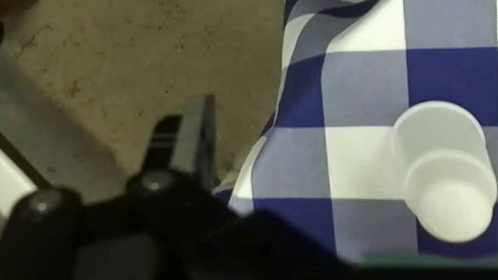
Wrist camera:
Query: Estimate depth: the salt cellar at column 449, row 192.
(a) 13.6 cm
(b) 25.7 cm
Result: (b) 25.7 cm
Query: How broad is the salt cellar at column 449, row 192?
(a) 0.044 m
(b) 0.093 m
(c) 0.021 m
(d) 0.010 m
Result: (a) 0.044 m
